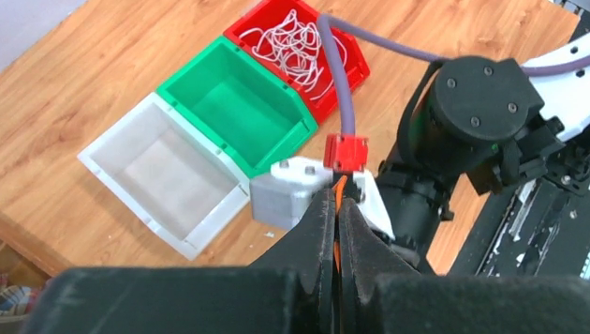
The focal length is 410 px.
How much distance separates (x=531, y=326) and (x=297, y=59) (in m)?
0.598

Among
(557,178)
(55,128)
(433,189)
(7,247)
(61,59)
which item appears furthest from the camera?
(61,59)

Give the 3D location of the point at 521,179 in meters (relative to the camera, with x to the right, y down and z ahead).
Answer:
(0.174, 0.010, 0.295)

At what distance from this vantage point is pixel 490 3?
67.6 cm

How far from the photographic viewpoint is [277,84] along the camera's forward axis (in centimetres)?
53.7

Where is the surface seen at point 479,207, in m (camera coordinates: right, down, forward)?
(0.263, 0.058, 0.555)

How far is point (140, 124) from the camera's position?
1.795 feet

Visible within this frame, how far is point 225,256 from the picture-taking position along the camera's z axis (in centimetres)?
54.4

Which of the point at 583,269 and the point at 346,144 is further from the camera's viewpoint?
the point at 583,269

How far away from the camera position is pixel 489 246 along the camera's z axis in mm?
537

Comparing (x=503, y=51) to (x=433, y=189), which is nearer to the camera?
(x=433, y=189)

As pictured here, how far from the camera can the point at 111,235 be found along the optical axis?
0.559 meters

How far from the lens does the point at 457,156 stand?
23.4 cm

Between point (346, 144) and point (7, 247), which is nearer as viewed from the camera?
point (346, 144)

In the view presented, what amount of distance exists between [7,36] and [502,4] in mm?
794

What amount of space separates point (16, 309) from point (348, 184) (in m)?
0.410

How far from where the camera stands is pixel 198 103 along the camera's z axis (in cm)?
61.7

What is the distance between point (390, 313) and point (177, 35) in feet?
2.284

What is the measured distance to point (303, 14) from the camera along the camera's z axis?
0.587m

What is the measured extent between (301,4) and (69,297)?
0.604 meters

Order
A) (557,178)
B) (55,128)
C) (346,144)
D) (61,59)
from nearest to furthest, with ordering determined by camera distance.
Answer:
(346,144) → (557,178) → (55,128) → (61,59)

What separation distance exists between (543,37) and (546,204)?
0.305 m

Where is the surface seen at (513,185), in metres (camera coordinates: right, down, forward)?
(0.165, 0.014, 0.289)
